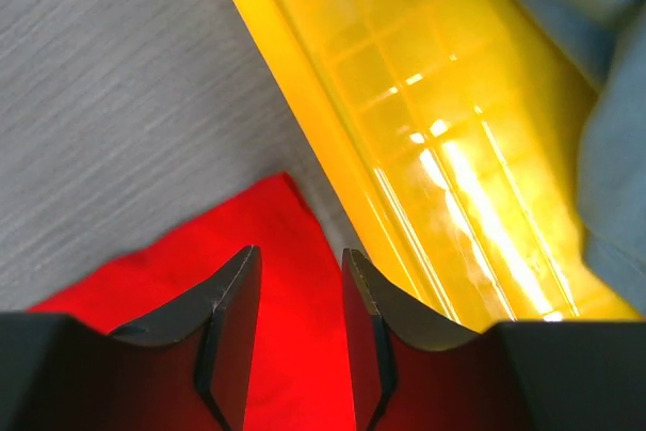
The camera is separated from the red cloth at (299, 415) by 0.234 m.
